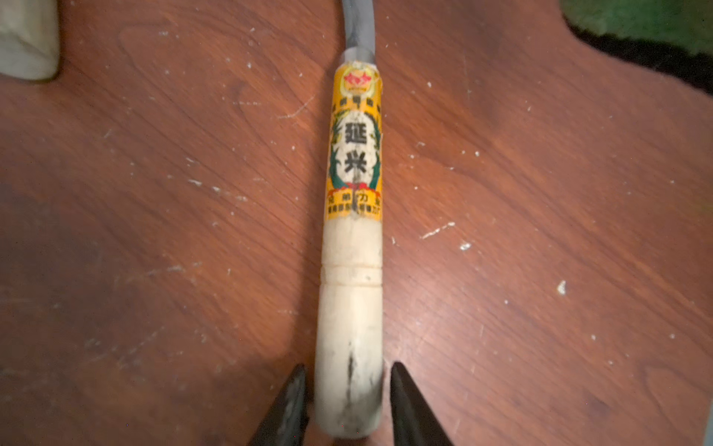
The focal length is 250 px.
how far to the grey blade from gripper tips in each direction
(Unit: cm) Tell me briefly.
Answer: Travel 0.6 centimetres to the right, 10.8 centimetres up and 7.5 centimetres forward.
